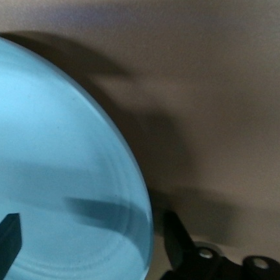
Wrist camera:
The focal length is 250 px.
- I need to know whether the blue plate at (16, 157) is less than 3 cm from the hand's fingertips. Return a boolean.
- false
